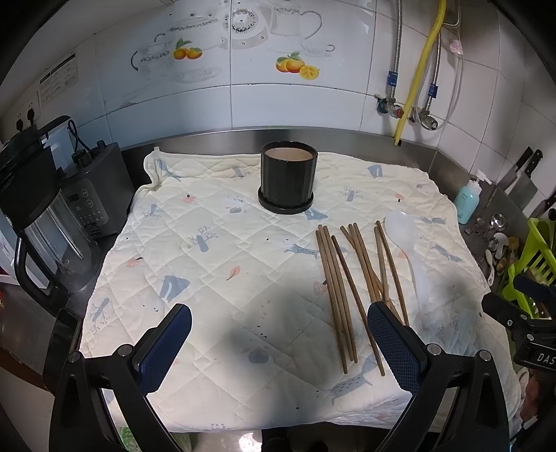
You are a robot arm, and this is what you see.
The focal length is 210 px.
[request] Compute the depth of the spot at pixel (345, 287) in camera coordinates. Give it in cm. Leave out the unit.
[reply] 30.0
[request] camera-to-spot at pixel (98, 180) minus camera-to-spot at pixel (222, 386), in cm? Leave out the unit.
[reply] 8.0
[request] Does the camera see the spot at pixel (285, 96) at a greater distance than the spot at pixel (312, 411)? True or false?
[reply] true
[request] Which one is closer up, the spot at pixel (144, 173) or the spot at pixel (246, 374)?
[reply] spot at pixel (246, 374)
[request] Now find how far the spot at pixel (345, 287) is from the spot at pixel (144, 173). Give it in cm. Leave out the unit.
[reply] 52.2
